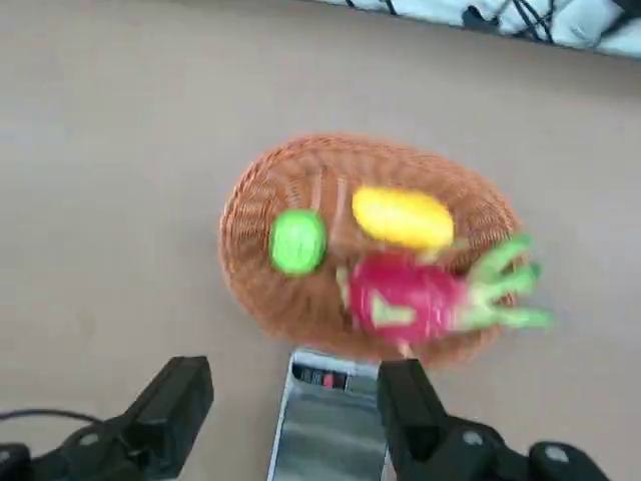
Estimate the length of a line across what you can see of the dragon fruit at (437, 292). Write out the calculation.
Physical span ≈ 20.8 cm
Endpoints: (349, 308), (539, 275)
Apparent span = √((539 - 349)² + (308 - 275)²) = 193 px
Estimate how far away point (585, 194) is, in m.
0.483
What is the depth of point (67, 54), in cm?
48.2
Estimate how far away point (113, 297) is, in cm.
51.0
